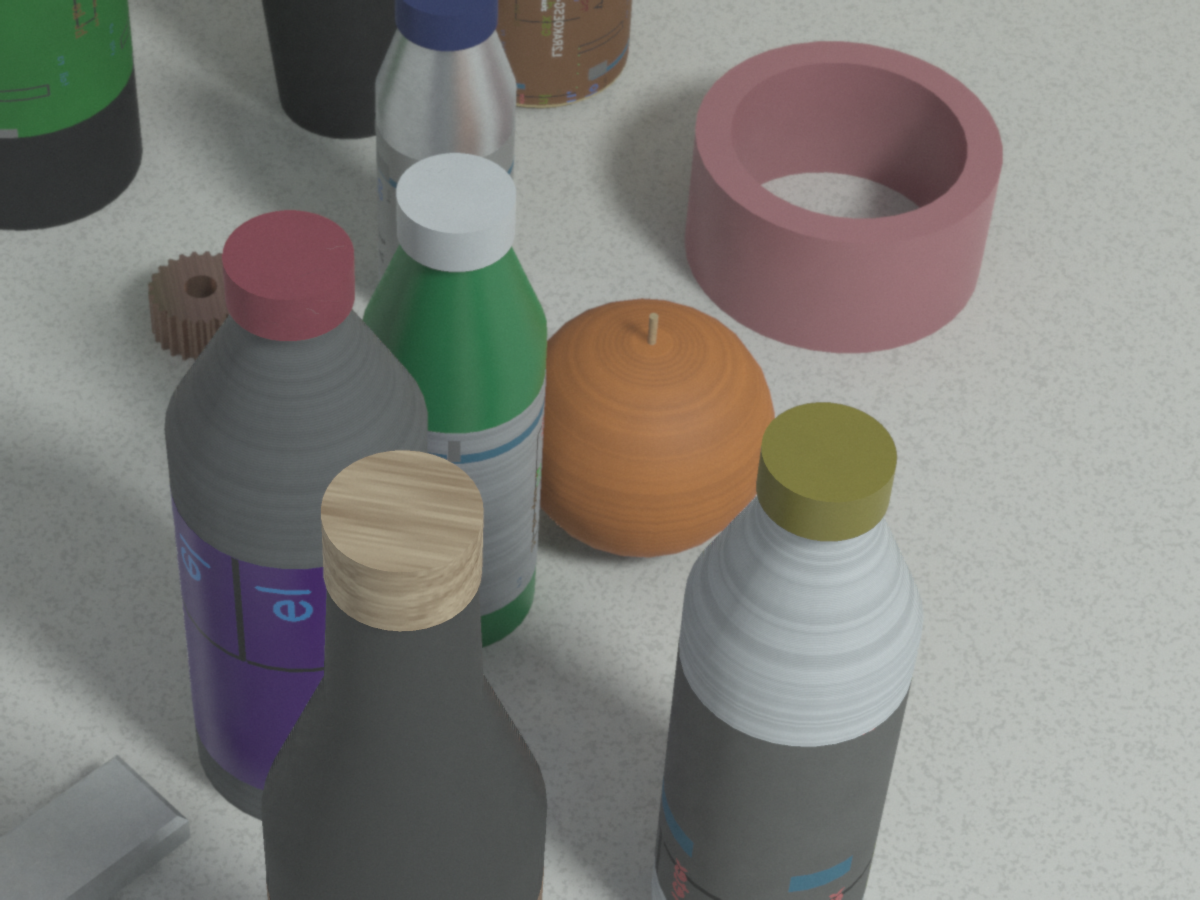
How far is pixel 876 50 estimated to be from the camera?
2.893 feet

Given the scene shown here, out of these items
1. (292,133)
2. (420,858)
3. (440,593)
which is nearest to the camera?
(440,593)

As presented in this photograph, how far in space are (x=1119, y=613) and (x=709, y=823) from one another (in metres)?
0.189

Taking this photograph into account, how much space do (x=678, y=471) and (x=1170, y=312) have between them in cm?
21.6

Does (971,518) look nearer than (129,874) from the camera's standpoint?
No

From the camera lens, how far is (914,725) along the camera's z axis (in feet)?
2.470

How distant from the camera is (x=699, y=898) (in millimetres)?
675

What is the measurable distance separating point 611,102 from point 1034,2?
17.0 centimetres

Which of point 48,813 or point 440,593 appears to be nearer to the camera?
point 440,593

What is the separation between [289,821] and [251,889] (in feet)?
0.559

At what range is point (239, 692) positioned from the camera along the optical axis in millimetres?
681

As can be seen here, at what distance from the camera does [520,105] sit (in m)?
0.921

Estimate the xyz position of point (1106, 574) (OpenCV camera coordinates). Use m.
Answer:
(0.151, 0.037, 0.795)

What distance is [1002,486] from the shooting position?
0.817 metres

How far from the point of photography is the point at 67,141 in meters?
0.852

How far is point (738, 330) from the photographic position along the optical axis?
2.813 feet

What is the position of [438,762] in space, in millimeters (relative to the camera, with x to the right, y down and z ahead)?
(-32, 61, 523)
